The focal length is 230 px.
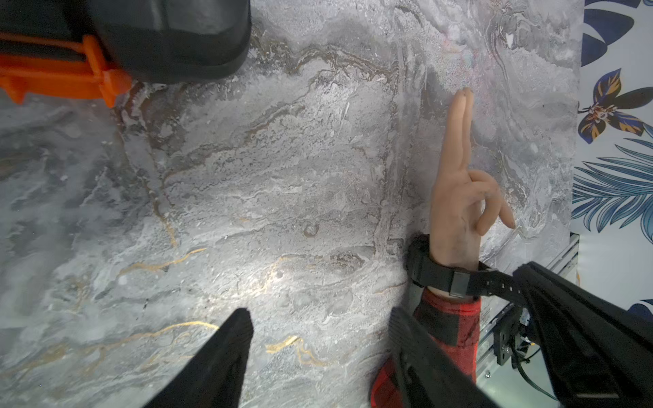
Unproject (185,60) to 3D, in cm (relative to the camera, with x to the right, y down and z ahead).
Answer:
(-5.5, -5.0, 9.2)

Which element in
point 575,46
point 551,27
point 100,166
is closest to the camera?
point 100,166

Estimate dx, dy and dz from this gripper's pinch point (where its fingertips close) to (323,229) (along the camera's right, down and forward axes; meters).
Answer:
(0.002, -0.022, 0.100)

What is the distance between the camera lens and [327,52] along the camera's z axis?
0.180m

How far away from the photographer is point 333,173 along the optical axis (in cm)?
19.5

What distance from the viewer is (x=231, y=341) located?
7.7 cm

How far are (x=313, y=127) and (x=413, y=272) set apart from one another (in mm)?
174

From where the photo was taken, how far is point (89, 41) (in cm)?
8.2

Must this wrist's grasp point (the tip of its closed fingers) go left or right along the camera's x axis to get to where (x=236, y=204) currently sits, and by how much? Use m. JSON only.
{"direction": "left", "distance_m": 0.059}

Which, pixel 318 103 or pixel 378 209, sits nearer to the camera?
pixel 318 103

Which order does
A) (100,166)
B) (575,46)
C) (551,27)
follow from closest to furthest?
(100,166) → (551,27) → (575,46)

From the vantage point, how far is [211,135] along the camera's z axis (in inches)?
5.78

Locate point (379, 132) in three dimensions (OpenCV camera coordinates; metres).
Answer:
(0.054, -0.053, 0.214)

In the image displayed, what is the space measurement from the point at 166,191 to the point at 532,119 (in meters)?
0.502

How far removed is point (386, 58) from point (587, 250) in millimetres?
722

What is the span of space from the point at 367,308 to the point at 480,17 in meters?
0.339

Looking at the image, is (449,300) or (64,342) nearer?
(64,342)

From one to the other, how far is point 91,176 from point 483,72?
0.390m

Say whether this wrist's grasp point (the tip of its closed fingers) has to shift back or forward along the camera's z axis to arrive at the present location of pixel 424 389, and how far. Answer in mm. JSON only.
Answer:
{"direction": "back", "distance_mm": 24}

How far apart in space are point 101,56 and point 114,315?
12.9 centimetres

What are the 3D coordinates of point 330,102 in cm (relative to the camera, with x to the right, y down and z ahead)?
(0.7, -6.9, 18.6)

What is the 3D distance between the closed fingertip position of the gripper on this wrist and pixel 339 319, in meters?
0.135

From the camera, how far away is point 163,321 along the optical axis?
0.145 metres

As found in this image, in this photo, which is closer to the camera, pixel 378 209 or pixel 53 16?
pixel 53 16

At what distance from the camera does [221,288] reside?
0.526ft

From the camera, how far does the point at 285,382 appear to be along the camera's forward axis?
0.635 ft

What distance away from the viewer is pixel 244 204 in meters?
0.162
